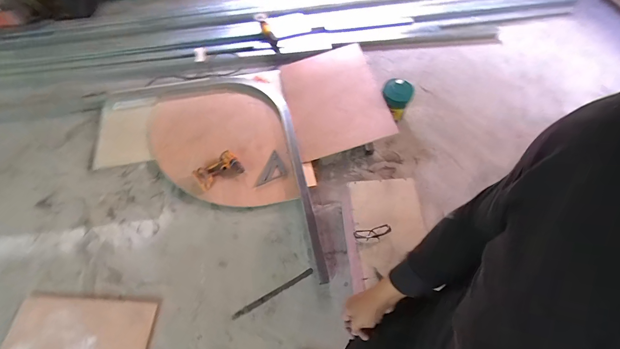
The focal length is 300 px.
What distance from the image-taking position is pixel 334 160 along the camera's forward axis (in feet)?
5.149

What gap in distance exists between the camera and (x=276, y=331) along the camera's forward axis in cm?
116.7

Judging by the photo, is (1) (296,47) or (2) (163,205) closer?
(2) (163,205)

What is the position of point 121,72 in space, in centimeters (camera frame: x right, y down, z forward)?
(-122.5, -66.4, 193.7)

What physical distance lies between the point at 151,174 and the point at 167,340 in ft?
2.606

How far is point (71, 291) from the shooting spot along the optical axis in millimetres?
1252

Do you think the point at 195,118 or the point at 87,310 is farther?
the point at 195,118

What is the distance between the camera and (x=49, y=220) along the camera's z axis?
4.460 ft

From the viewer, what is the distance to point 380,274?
42.76 inches

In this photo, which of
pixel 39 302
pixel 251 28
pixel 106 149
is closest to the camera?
pixel 39 302

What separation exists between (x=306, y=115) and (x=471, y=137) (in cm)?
91.7

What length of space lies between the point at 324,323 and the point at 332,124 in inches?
39.35

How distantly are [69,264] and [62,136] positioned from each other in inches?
28.45

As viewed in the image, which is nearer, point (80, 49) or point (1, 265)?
point (1, 265)

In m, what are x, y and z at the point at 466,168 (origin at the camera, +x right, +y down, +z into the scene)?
(0.822, -0.033, 1.562)

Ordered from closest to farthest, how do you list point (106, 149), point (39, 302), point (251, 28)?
point (39, 302)
point (106, 149)
point (251, 28)

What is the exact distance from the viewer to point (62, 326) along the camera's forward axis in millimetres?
1168

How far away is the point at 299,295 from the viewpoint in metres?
1.251

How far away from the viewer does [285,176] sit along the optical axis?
152.8 cm

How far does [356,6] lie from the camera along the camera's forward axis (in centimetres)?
216.7

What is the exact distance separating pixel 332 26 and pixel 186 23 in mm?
1039

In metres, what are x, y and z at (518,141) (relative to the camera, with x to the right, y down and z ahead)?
(1.105, -0.177, 1.578)

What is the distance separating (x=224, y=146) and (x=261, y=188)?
1.100 feet
